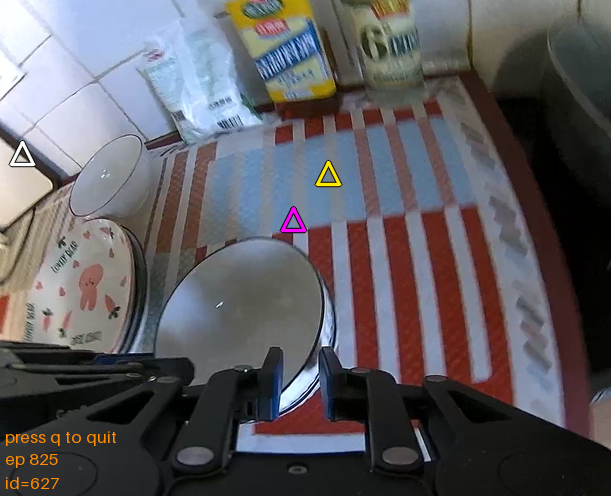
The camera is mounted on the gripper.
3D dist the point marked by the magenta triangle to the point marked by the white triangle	478 millimetres
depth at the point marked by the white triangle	409 millimetres
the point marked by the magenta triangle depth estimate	313 millimetres
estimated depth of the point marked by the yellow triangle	326 millimetres
